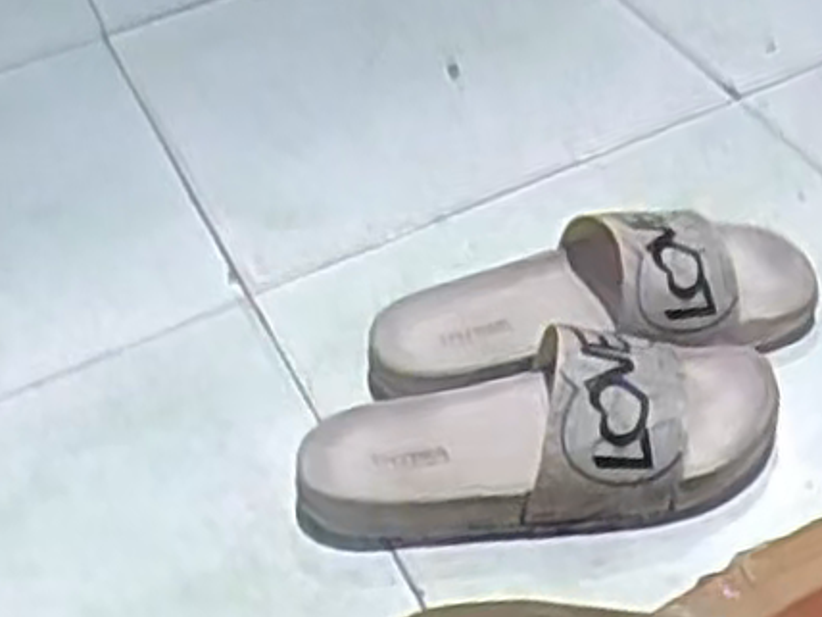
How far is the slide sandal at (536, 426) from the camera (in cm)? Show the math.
Edge pixels: (298, 450), (781, 411)
True size ≈ 28.1 cm
Size in the image = √((781 − 298)² + (450 − 411)²) = 485 px
Focal length ≈ 1370 px
Distance = focal length × true size ÷ size in the image = 1370 × 28.1 ÷ 485 = 79.4 cm
